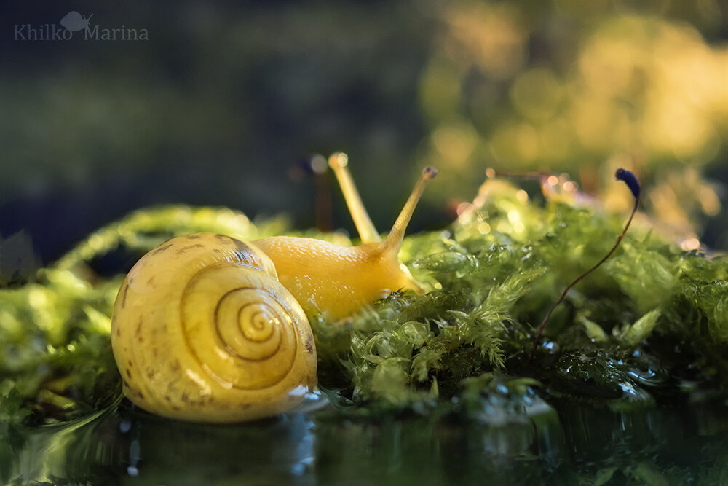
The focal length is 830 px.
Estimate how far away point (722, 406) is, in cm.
6.2
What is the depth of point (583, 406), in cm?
5.9
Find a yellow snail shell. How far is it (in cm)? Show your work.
Pixel: (210, 334)
Edges: (121, 285), (314, 386)
Size in the image = sqrt((314 - 121)^2 + (386 - 285)^2) = 218 px
Actual size: about 1.5 cm
Distance from the camera = focal length * actual size / size in the image = 830 * 1.5 / 218 = 5.7 cm
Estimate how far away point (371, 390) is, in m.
0.058
